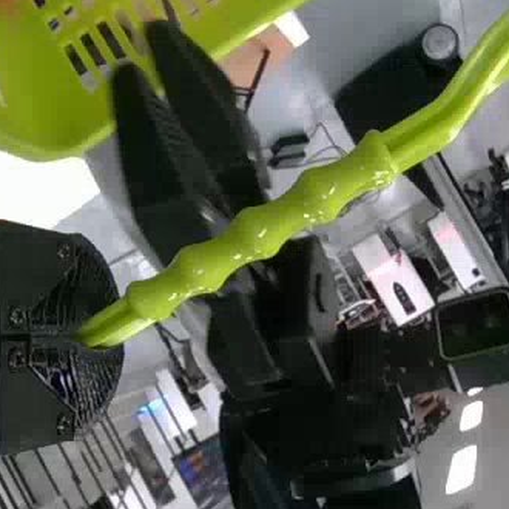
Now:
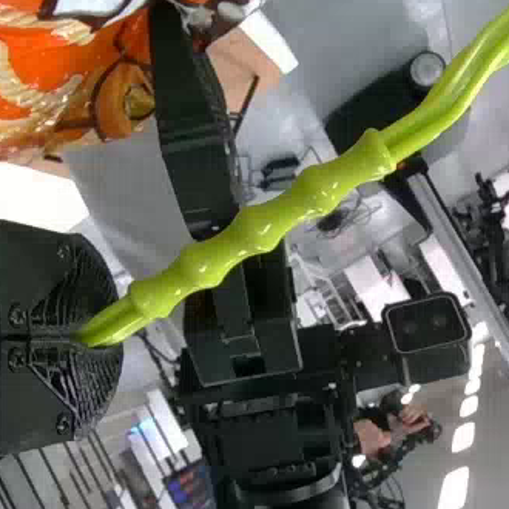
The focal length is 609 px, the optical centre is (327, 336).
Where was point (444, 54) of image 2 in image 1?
[457, 26]
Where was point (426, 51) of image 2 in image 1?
[438, 24]
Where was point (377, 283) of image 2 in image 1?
[385, 261]
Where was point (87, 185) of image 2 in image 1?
[98, 163]
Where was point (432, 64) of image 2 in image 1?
[444, 38]
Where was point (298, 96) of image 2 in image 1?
[309, 71]
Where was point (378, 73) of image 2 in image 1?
[390, 47]
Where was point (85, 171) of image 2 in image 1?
[96, 149]
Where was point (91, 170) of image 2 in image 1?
[102, 147]
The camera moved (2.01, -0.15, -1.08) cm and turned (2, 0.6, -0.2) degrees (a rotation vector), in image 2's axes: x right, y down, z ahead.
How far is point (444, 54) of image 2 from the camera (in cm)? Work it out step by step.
In image 1: (457, 26)
Lens distortion: small
Corrected for the turn = (457, 26) rotated by (-2, -0.6, 0.2) degrees = (449, 53)
Disparity in x = 449 - 444 = 5 px, too small to triangulate
Estimated depth: about 268.4 cm
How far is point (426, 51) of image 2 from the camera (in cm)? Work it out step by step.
In image 1: (438, 24)
Lens distortion: small
Corrected for the turn = (438, 24) rotated by (-2, -0.6, 0.2) degrees = (431, 51)
Disparity in x = 431 - 426 = 5 px, too small to triangulate
Estimated depth: about 256.1 cm
